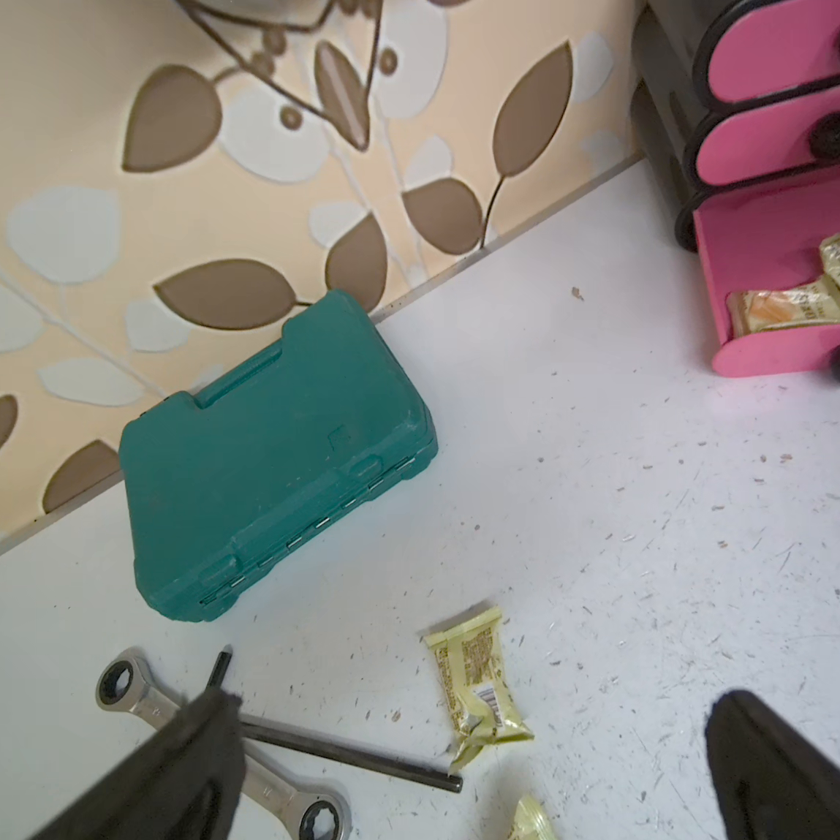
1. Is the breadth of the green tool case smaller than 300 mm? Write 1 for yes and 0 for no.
1
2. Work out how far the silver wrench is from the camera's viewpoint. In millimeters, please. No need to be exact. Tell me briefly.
About 299 mm from the camera.
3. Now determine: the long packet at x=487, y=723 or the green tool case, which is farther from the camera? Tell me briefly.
The green tool case lies farther out.
